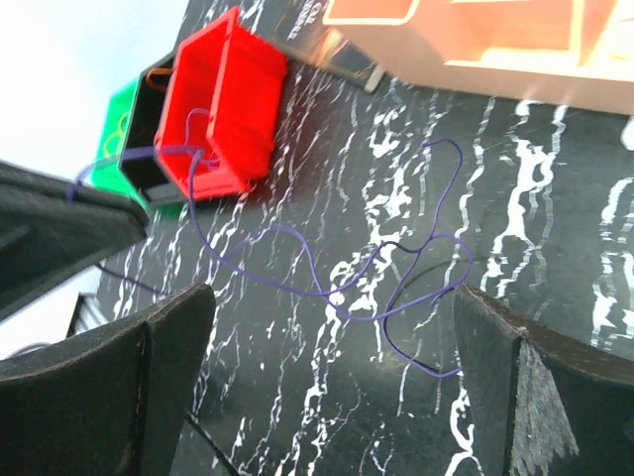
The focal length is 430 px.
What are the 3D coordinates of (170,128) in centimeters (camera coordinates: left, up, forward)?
(16.4, 12.4, 50.2)

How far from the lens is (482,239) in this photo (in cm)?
27.1

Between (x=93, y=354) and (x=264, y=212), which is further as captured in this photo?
(x=264, y=212)

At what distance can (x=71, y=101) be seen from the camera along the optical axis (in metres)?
0.75

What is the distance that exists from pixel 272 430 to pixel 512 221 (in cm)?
26.7

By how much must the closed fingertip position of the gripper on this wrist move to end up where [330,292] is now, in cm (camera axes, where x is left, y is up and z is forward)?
(-0.7, -2.6, 21.3)

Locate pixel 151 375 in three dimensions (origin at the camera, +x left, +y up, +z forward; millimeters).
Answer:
(39, -33, 106)

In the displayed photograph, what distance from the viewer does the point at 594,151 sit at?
232mm

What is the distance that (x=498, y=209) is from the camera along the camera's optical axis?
268mm

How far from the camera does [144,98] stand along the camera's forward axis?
1.991ft

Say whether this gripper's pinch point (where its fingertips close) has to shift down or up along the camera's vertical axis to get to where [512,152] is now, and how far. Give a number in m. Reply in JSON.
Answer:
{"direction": "up", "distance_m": 0.075}

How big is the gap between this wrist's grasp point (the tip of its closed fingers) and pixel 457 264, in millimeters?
160

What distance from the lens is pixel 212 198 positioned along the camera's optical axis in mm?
553

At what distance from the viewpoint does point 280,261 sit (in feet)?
1.39

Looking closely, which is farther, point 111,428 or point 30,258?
point 30,258

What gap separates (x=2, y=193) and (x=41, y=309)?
0.76 metres

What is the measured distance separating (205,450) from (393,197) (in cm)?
32.2

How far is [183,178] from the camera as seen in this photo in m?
0.51

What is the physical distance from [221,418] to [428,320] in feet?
0.84

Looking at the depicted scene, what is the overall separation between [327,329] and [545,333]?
272 millimetres

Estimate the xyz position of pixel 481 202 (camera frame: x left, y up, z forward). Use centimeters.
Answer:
(-11.0, 2.3, 27.8)

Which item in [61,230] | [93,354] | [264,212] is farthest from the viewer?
[264,212]

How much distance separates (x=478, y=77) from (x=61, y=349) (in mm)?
273

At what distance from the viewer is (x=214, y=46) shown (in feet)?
1.63

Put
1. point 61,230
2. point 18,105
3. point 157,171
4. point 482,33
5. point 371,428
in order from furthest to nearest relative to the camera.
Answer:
point 18,105, point 157,171, point 371,428, point 482,33, point 61,230

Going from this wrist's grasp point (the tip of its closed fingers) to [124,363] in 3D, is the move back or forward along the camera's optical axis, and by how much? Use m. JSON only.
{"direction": "back", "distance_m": 0.056}

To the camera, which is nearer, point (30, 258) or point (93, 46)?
point (30, 258)
